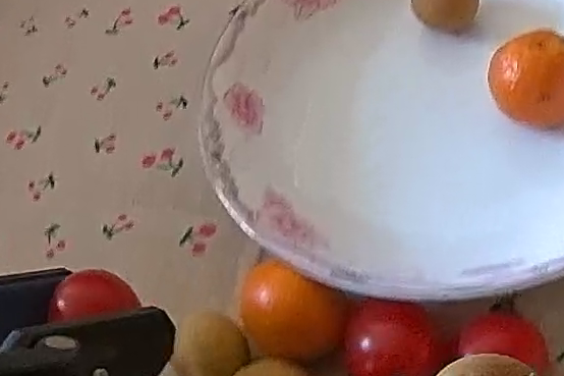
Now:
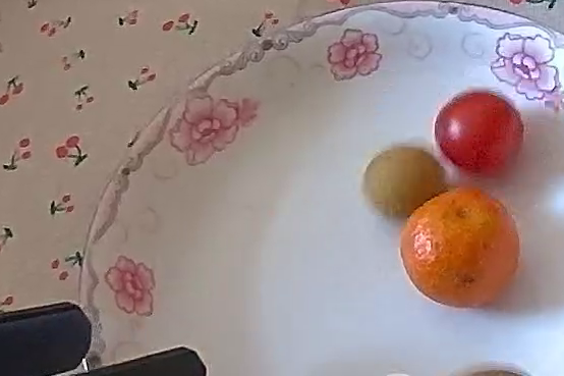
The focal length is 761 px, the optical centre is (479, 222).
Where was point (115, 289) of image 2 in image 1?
[231, 109]
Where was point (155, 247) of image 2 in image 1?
[265, 80]
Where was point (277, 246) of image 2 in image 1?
[373, 83]
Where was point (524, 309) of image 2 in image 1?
out of view
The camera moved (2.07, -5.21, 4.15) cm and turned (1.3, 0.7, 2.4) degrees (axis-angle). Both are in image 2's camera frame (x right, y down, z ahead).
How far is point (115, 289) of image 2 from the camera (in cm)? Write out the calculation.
In image 1: (231, 109)
Lens distortion: too large to triangulate
Estimated depth: about 21.9 cm
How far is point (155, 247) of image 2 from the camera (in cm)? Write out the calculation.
In image 1: (265, 80)
Lens distortion: too large to triangulate
Estimated depth: about 23.5 cm
